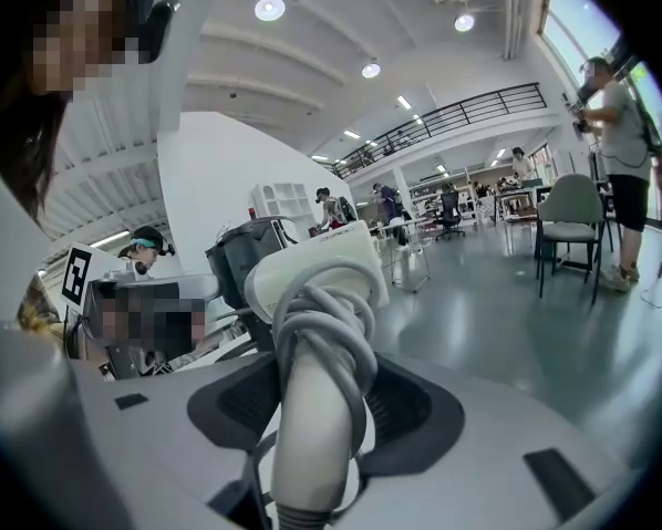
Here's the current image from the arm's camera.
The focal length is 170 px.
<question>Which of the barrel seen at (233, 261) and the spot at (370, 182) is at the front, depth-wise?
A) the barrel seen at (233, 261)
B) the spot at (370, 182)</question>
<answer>A</answer>
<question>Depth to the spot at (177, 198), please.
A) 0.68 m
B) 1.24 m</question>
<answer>B</answer>
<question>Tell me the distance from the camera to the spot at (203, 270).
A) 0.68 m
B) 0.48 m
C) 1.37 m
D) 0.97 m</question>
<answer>C</answer>
